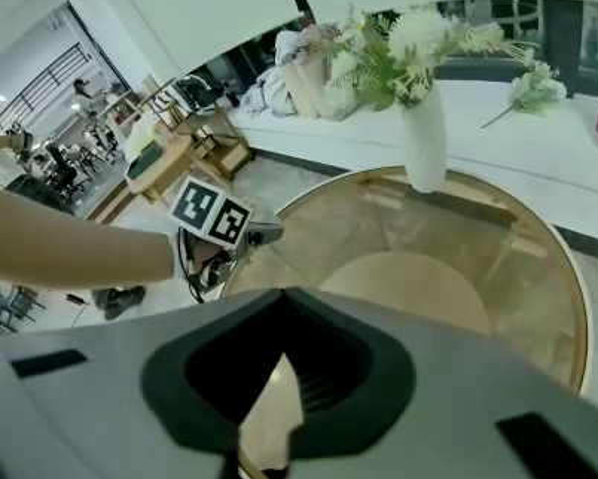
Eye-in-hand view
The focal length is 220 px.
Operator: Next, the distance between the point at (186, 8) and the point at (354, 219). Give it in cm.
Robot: 160.0 centimetres
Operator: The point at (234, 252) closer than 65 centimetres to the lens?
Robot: yes
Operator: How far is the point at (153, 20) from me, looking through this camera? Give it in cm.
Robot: 107.0 centimetres
